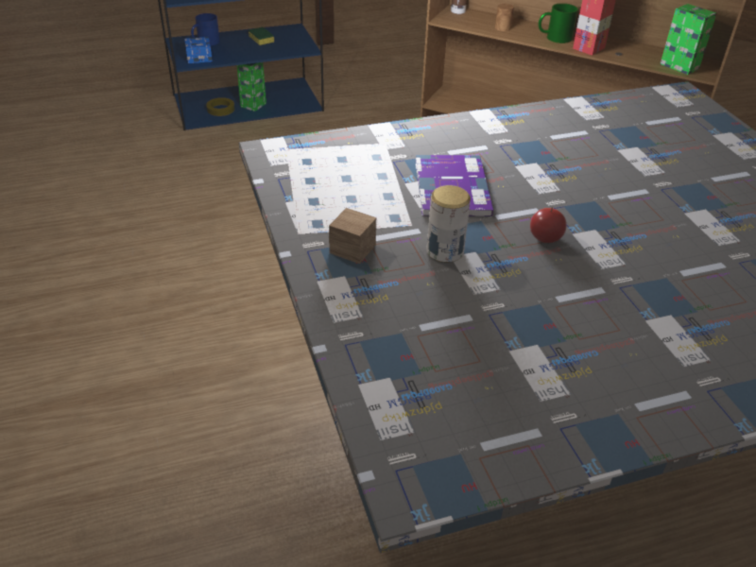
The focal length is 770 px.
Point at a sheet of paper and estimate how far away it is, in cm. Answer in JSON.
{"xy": [344, 186], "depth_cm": 151.2}
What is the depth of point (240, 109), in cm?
312.6
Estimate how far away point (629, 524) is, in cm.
172.5
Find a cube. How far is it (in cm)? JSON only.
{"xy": [352, 235], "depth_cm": 129.9}
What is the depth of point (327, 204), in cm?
146.4
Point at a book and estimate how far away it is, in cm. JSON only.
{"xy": [456, 175], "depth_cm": 152.6}
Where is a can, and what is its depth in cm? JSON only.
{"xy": [448, 223], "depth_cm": 128.0}
